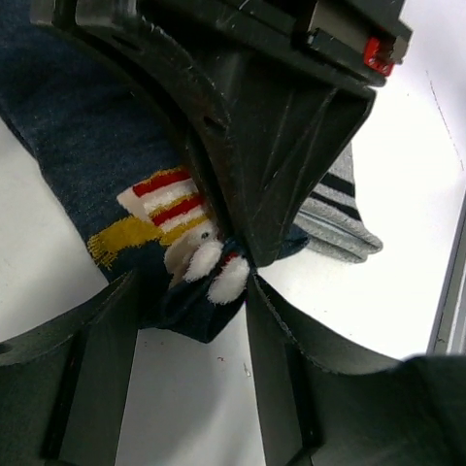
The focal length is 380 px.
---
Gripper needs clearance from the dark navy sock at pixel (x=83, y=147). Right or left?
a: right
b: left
a
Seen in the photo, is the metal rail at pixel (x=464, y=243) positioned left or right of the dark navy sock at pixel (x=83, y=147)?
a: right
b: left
a
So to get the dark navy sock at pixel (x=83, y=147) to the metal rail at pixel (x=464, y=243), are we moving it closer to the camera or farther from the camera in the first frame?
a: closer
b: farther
b
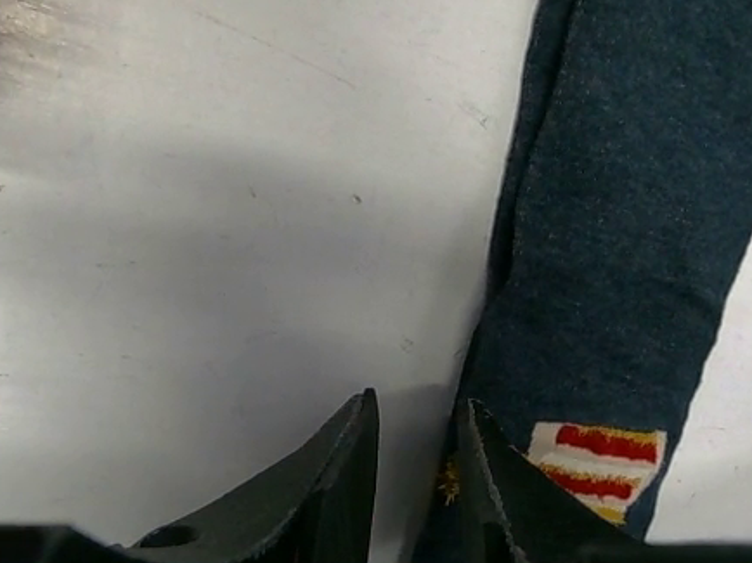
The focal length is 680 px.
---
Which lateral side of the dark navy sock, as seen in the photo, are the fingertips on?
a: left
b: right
a
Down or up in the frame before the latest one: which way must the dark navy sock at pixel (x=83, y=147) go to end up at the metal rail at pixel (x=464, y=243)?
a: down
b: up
a
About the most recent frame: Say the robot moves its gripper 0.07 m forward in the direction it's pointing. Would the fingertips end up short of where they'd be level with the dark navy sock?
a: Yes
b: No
b
